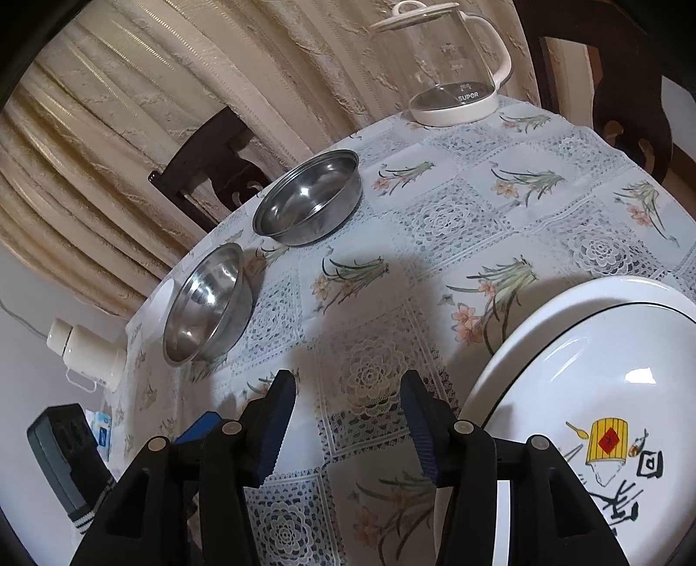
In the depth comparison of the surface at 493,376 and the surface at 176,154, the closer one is the surface at 493,376.
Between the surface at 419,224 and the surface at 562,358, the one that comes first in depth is the surface at 562,358.
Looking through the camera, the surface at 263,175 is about 66.2 centimetres away.
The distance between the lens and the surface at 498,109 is 26.5 centimetres.
